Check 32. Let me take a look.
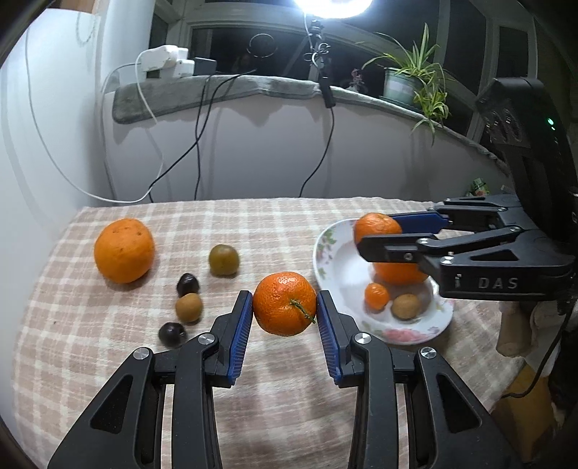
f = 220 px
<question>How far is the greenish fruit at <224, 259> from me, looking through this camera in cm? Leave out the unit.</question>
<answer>21.6</answer>
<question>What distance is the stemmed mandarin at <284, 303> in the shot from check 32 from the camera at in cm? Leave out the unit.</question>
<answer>10.9</answer>
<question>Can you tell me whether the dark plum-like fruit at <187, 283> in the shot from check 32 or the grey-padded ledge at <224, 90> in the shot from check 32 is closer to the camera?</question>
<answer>dark plum-like fruit</answer>
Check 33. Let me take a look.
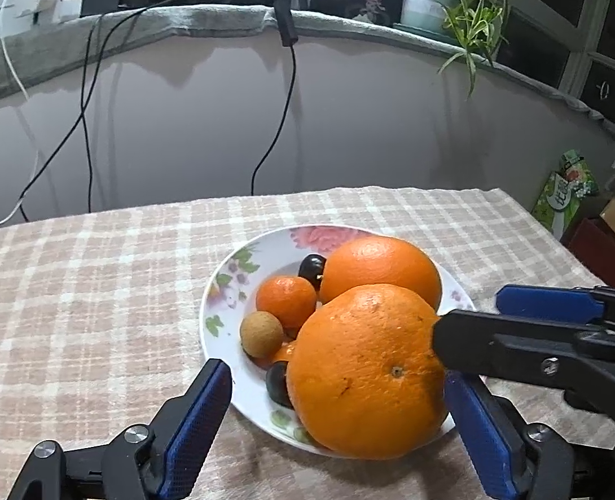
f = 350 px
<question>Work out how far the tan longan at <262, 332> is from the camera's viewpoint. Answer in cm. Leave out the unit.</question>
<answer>17.9</answer>
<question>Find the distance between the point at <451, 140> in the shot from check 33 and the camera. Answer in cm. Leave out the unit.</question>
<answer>57.3</answer>
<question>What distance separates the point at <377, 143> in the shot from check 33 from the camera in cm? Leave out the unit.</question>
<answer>53.8</answer>
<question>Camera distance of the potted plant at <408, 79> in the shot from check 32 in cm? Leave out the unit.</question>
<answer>41.7</answer>
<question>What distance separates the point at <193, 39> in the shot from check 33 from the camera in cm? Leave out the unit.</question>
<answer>35.9</answer>
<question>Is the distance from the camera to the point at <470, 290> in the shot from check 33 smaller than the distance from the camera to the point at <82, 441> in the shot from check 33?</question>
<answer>no</answer>
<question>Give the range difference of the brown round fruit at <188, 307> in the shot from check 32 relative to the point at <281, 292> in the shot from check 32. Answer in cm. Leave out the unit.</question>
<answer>6.2</answer>
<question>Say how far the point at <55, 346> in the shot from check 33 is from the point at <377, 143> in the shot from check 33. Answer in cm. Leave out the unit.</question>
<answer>51.2</answer>
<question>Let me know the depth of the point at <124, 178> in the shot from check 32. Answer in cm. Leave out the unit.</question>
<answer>40.5</answer>
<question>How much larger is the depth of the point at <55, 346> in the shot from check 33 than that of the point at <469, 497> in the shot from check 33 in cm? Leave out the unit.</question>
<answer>4.5</answer>
